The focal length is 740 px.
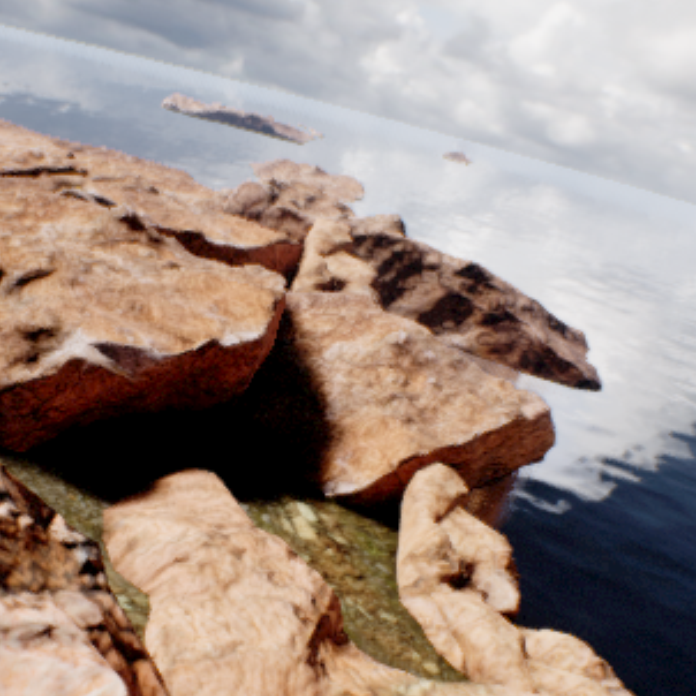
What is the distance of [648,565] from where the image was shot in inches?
2351

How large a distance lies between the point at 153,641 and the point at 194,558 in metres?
5.53

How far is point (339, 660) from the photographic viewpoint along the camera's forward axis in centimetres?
3047

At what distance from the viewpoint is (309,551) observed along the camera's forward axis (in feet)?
140

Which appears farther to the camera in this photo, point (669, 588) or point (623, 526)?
point (623, 526)

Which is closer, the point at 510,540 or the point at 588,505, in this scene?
the point at 510,540

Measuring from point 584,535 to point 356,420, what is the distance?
20.8m

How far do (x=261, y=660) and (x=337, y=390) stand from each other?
35.7 m

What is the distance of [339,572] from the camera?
42.1 meters

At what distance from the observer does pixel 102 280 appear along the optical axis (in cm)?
5058

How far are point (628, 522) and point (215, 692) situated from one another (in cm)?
4999

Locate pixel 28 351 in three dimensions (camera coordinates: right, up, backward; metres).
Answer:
(-17.14, -0.21, -37.75)

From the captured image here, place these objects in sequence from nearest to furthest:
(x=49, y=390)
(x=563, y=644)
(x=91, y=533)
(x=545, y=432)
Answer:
(x=91, y=533) → (x=49, y=390) → (x=563, y=644) → (x=545, y=432)

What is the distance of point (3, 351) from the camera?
37022mm

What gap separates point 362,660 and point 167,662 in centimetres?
982

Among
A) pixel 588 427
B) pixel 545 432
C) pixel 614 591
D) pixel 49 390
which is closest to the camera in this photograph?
pixel 49 390

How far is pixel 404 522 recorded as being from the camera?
161ft

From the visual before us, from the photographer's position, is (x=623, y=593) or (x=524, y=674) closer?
(x=524, y=674)

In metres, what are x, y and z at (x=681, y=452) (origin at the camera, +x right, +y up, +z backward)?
(35.32, -11.93, -84.93)

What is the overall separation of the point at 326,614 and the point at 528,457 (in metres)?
36.2

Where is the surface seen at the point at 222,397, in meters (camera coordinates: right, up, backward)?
(-9.43, -3.81, -53.76)

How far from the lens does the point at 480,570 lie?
46537 mm

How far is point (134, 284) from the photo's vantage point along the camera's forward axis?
2055 inches
